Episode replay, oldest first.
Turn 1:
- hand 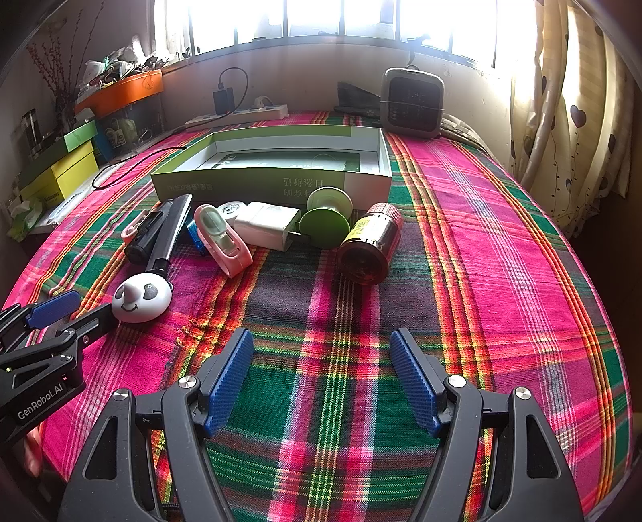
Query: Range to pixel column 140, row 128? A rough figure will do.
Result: 18 inches
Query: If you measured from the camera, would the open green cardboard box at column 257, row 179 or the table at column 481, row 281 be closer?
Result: the table
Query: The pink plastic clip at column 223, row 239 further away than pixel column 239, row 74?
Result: no
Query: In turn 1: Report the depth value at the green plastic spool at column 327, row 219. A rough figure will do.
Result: 6 inches
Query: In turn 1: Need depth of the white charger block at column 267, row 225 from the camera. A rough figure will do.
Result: 6 inches
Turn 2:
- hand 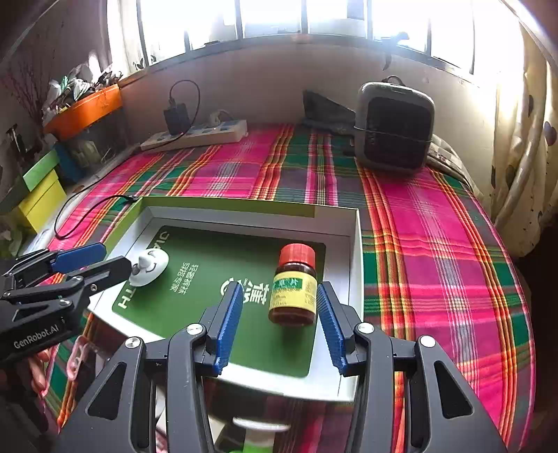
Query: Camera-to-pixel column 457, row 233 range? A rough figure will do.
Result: 8 inches
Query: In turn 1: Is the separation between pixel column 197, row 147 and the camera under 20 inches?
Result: yes
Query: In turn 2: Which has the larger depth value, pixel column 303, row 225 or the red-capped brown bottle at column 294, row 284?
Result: pixel column 303, row 225
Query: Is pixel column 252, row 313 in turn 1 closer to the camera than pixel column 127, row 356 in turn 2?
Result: no
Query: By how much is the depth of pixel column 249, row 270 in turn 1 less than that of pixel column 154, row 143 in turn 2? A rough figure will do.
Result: 9 inches
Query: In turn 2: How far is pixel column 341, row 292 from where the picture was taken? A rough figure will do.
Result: 6 inches
